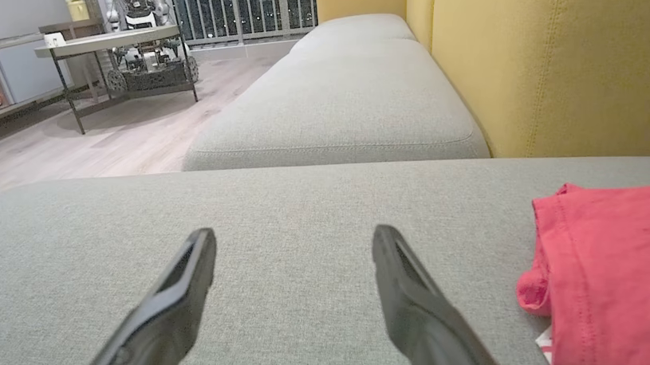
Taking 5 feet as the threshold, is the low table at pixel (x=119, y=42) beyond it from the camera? Yep
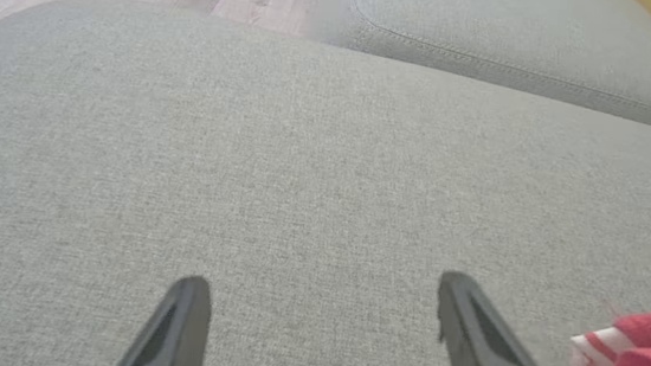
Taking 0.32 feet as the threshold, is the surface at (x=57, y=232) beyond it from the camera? Yep
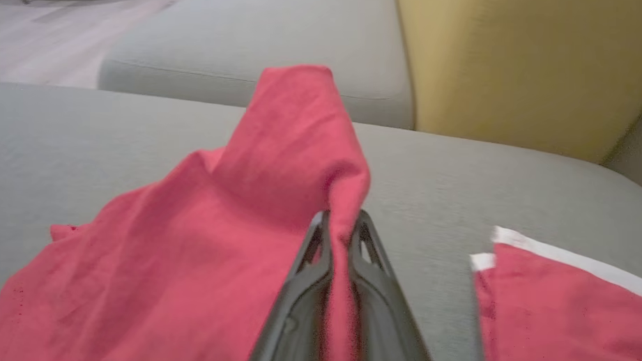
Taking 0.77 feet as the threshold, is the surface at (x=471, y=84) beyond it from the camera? Yep
